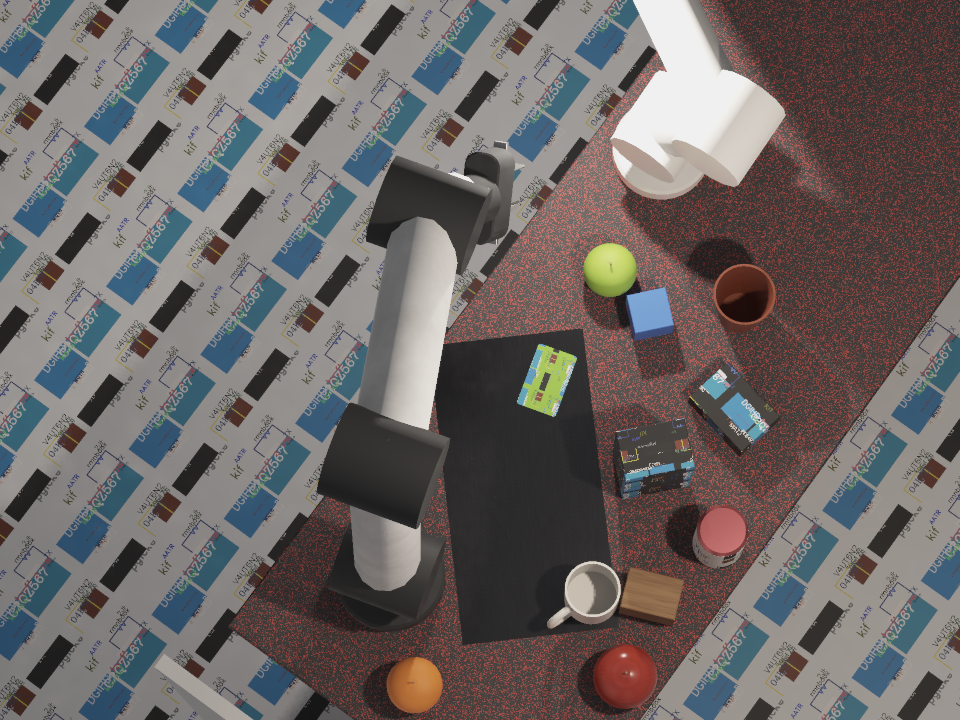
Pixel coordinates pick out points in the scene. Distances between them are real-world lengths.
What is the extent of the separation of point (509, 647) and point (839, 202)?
29.04 inches

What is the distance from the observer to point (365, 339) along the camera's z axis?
5334mm

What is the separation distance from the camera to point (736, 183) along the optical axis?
14.523 ft

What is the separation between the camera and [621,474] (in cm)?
457.6

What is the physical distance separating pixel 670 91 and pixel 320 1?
1.001 metres

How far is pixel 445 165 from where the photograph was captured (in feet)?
17.664

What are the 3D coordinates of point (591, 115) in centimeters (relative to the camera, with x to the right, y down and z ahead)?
(16.9, -37.0, 539.7)

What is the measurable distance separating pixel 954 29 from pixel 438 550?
101.3 centimetres

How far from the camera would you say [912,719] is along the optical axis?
521.7cm

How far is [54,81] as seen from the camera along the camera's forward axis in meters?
5.415

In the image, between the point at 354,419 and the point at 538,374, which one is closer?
the point at 354,419

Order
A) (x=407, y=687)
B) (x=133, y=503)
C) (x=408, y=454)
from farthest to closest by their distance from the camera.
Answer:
(x=133, y=503)
(x=407, y=687)
(x=408, y=454)

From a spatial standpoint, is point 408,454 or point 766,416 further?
point 766,416

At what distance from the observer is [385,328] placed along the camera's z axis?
4078 millimetres

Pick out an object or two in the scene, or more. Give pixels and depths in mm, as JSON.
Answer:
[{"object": "box", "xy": [733, 409], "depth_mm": 4646}]

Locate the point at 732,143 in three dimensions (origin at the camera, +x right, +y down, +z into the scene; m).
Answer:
(0.311, -0.267, 4.392)

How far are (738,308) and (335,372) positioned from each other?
0.835m

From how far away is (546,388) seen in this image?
184.77 inches
